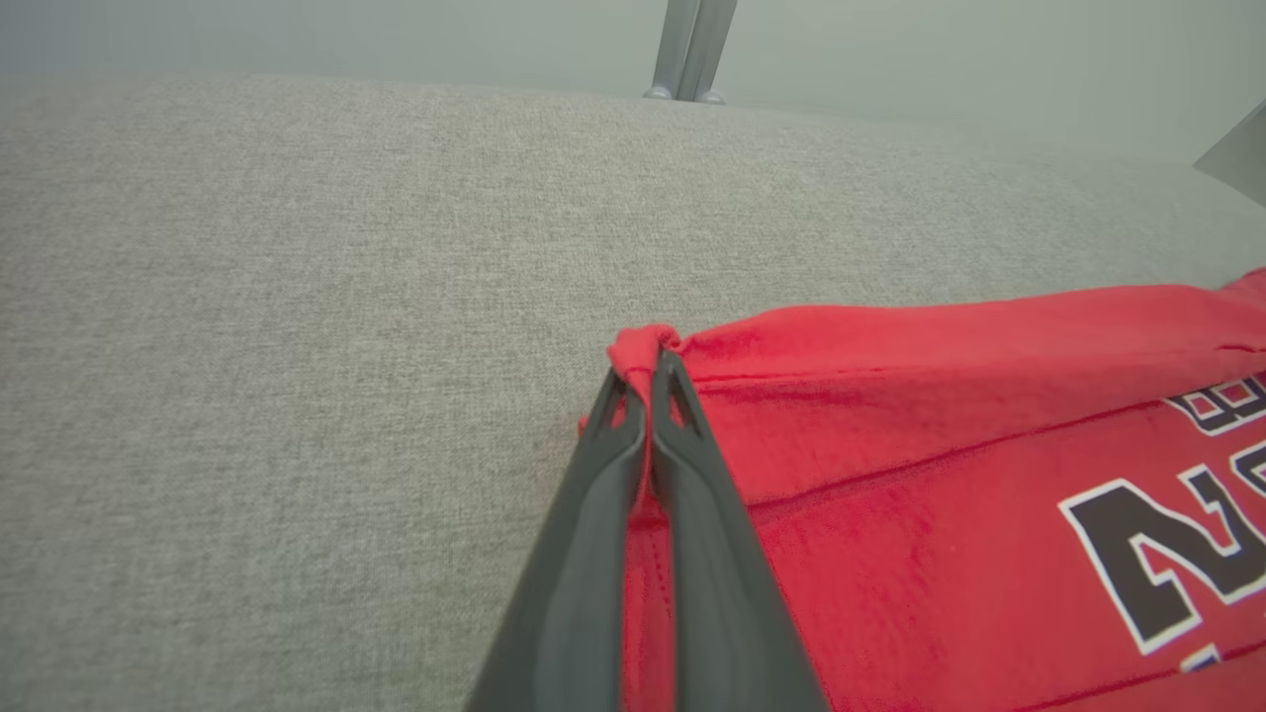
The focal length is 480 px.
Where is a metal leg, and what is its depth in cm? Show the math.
Position in the image: (693, 49)
Opposite edges: (660, 43), (721, 53)
Apparent span = sqrt((721 - 660)^2 + (53 - 43)^2) = 62 px
Physical span ≈ 7.3 cm
Distance = focal length * physical span / apparent span = 480 * 7.3 / 62 = 56.5 cm
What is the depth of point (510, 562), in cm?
11.2
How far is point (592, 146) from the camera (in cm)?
22.8
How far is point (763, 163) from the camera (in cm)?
24.4
